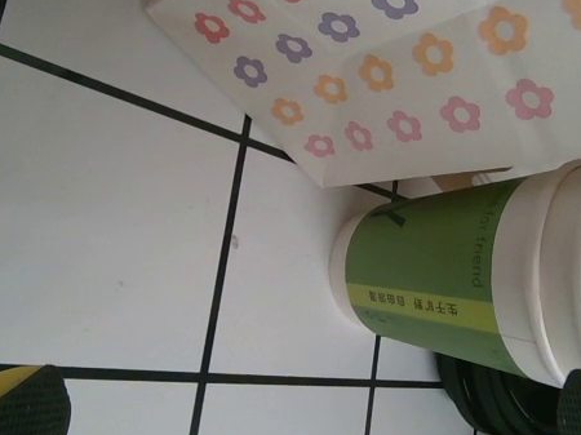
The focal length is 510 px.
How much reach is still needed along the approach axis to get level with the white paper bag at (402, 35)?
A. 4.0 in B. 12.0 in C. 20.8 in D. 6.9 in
A. 4.0 in
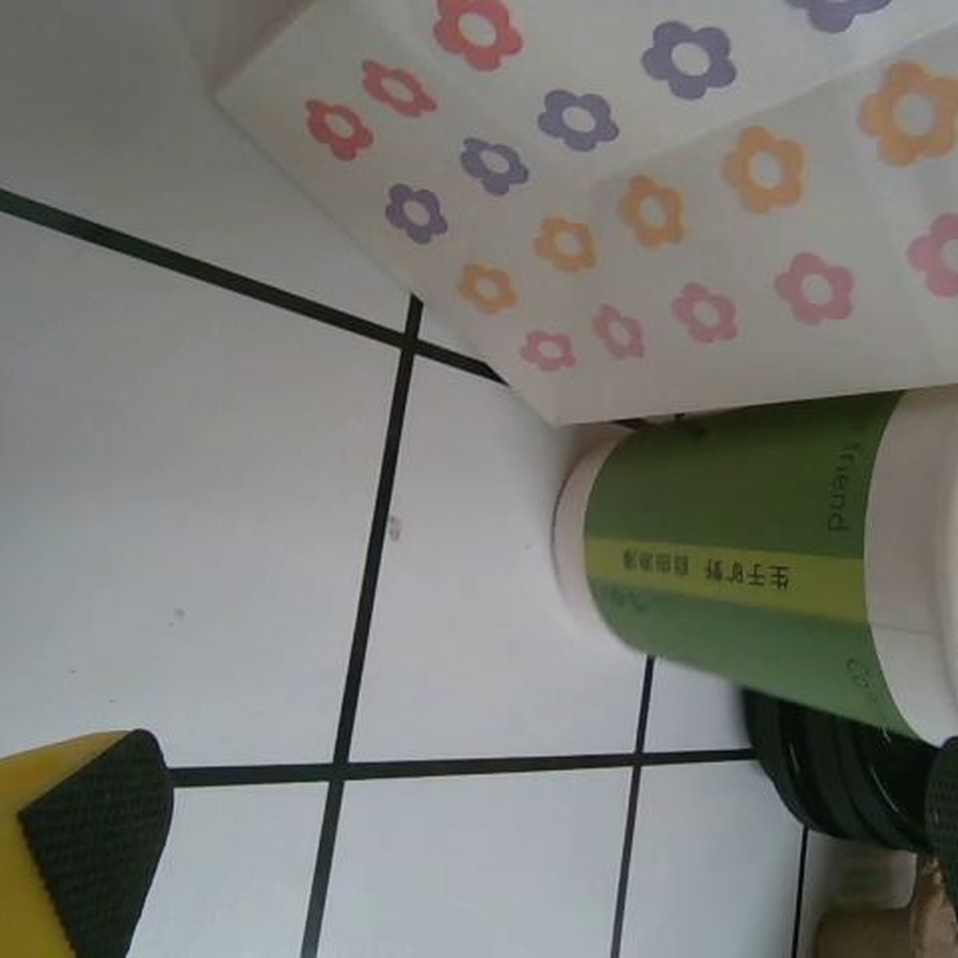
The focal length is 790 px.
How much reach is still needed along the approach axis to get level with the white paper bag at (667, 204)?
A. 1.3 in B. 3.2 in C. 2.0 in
B. 3.2 in
